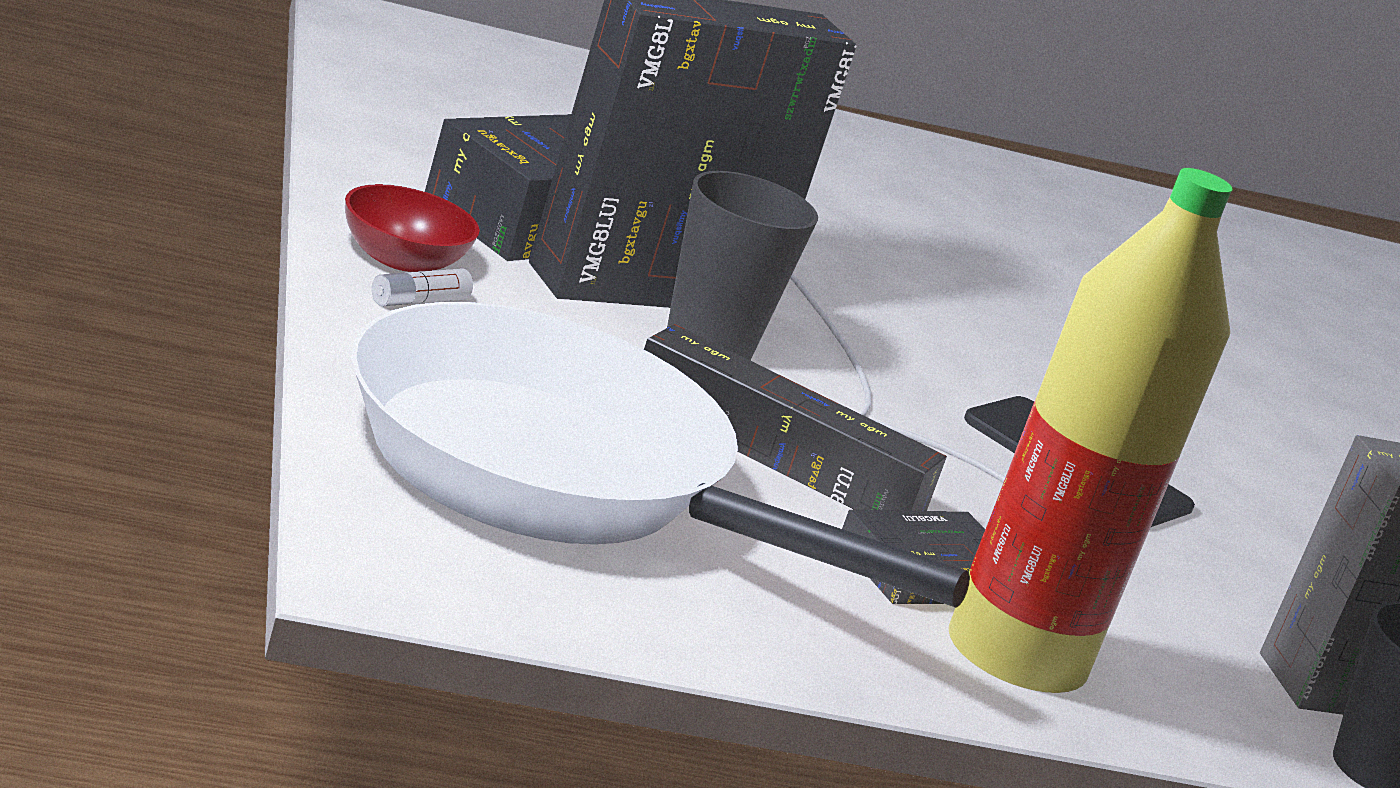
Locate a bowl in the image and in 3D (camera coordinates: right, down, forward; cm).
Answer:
[408,227], at (-20.4, -11.6, 187.6)

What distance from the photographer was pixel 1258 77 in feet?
15.281

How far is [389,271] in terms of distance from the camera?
1.825 metres

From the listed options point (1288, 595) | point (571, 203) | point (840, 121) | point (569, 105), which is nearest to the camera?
point (1288, 595)

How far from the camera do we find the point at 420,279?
1779mm

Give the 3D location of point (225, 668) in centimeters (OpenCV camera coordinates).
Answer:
(-43.7, 25.3, 247.2)

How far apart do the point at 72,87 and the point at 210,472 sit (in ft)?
3.326

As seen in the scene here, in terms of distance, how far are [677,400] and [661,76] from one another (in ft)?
0.808

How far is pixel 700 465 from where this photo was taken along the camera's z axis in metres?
1.646

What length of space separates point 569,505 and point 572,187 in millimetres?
389

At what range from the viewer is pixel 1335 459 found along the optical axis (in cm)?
202.2

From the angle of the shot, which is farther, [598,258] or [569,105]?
[569,105]

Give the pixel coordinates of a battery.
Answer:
(422,287)

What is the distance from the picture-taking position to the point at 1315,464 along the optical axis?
200.1cm

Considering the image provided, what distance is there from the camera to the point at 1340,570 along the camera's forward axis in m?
1.617

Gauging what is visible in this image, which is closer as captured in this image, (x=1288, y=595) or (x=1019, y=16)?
(x=1288, y=595)

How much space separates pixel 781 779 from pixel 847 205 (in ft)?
2.111

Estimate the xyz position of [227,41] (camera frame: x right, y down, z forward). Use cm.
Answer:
(-69.2, -51.7, 393.6)

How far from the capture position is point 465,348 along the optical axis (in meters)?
1.701
